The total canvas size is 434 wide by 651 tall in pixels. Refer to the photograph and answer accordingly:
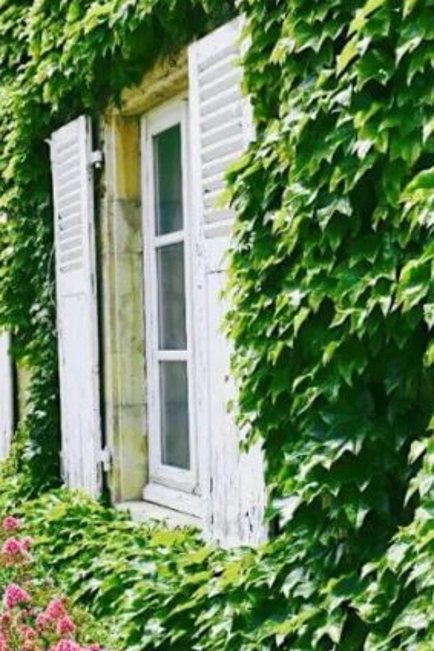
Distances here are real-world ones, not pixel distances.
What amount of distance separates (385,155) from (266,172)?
0.73m

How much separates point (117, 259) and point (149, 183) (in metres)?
0.44

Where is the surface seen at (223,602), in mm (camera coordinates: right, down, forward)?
(22, 965, 4435)

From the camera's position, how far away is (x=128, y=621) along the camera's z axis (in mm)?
4894

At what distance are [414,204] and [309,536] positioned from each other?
1.23 m

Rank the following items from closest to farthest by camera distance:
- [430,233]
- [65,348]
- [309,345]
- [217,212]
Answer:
1. [430,233]
2. [309,345]
3. [217,212]
4. [65,348]

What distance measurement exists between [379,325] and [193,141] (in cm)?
188

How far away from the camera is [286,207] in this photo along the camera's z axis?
3.80 meters

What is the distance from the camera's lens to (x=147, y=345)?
6433 millimetres

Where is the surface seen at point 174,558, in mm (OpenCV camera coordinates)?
(-173, 937, 5121)

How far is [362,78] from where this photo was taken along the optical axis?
3367 millimetres

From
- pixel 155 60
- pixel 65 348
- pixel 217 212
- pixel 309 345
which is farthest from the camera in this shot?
pixel 65 348

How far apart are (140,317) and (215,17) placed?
196cm

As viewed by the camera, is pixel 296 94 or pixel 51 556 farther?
pixel 51 556

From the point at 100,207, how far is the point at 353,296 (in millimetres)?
3296

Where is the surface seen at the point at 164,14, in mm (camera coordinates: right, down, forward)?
(-222, -1323, 5231)

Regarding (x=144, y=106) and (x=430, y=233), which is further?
(x=144, y=106)

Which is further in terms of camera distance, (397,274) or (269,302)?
(269,302)

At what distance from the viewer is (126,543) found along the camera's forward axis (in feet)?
18.9

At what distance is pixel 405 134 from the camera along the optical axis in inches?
128

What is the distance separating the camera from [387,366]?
11.5ft

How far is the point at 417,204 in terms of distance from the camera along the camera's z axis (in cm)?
313

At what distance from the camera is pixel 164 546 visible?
544 centimetres
